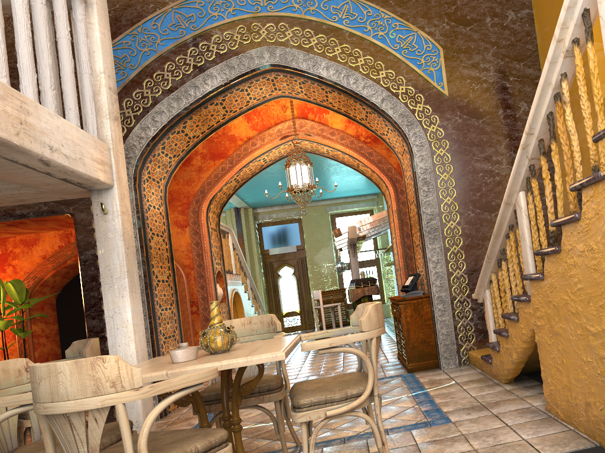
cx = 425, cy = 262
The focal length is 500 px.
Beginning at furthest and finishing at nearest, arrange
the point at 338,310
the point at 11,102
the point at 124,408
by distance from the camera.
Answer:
1. the point at 338,310
2. the point at 11,102
3. the point at 124,408

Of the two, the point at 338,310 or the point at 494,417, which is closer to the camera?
the point at 494,417

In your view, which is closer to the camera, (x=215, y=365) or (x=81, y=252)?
(x=215, y=365)

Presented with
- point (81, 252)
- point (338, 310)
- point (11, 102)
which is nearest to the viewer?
point (11, 102)

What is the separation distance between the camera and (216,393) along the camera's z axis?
3737mm

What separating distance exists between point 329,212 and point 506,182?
449 inches

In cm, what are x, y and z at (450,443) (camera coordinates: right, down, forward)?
(23, 139, 384)

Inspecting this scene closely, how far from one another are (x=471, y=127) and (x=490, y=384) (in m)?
3.63

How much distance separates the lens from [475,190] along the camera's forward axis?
711cm

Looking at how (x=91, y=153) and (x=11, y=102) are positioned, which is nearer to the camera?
(x=11, y=102)

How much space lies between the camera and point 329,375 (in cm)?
769

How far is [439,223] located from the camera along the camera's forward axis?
272 inches

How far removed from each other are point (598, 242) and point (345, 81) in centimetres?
487

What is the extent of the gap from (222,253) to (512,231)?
768 cm

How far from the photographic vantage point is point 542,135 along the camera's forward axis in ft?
12.8

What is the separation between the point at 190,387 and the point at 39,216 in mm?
5480

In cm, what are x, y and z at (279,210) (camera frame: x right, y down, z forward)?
(-503, -181, 1737)

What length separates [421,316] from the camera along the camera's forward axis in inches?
275

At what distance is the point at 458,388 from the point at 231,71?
499 cm

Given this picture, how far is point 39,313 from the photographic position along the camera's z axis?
30.5 feet

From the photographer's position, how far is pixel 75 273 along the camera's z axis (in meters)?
9.83

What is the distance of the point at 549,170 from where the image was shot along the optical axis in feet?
23.9

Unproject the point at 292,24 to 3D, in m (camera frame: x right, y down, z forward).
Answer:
(-1.84, -3.23, 6.82)
